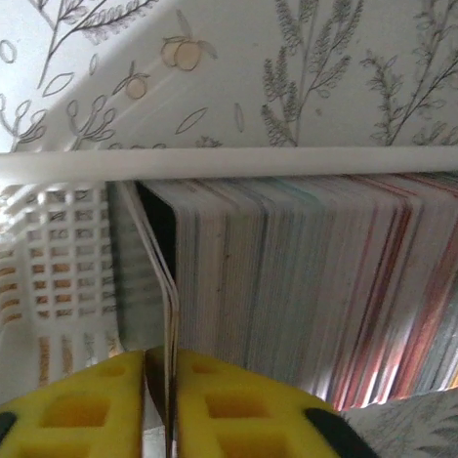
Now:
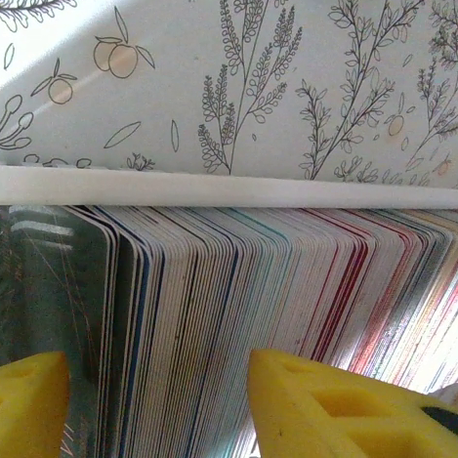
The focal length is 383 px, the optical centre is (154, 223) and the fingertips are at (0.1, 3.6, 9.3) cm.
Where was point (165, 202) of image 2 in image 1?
[207, 174]
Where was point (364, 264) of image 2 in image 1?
[410, 225]
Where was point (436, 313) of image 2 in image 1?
out of view
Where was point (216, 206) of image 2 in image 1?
[256, 176]
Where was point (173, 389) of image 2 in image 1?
[221, 336]
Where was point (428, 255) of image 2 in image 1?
out of view
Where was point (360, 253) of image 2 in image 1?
[404, 214]
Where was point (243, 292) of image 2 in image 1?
[278, 251]
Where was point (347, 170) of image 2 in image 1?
[428, 137]
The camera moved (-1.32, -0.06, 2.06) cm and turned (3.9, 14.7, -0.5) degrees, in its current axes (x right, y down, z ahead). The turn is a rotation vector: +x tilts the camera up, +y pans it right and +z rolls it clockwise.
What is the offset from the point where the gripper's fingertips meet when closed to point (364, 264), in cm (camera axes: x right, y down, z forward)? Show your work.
In image 1: (410, 225)
Lens distortion: small
With the camera's turn undone = (410, 225) rotated by (-3.9, -14.7, 0.5) degrees = (287, 251)
Disparity in x = 287 - 364 = -77 px
Pixels from centre = 287 - 154 = 133 px
Depth = (focal length * move right - pixels from centre * move ahead) / disparity = (383 * (-1.32) - 133 * 2.06) / (-77) = (-505.56 - 273.98) / (-77) = -779.54 / (-77) = 10.1 cm
Right of the camera = (x - centre x) * depth / focal length = (364 - 154) * 10.1 / 383 = 5.5 cm
Down from the camera = (y - centre y) * depth / focal length = (264 - 223) * 10.1 / 383 = 1.1 cm
From the fingertips = (right, down, depth) - fingertips = (5.5, 1.1, 10.1) - (0.1, 3.6, 9.3) = (5.4, -2.5, 0.8) cm
Between the fingers? no
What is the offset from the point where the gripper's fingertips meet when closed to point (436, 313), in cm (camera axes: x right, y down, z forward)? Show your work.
In image 1: out of view, so can't triangulate
Estimated depth ~ 14.2 cm
Right of the camera ~ 10.6 cm
Down from the camera ~ 3.4 cm
From the fingertips = (right, down, depth) - fingertips = (10.6, 3.4, 14.2) - (0.1, 3.6, 9.3) = (10.5, -0.2, 4.9) cm
Between the fingers? no
